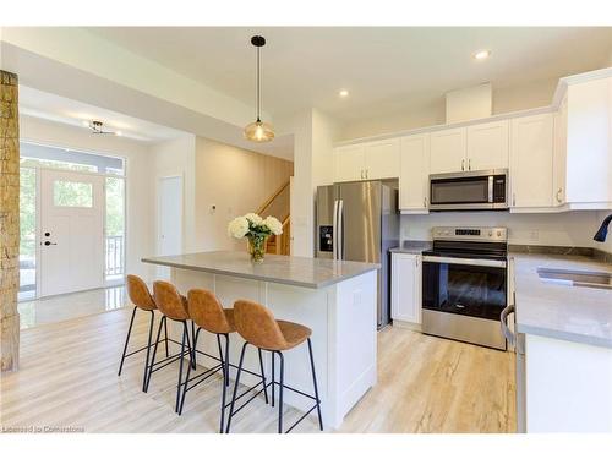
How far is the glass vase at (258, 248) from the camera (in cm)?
253.3
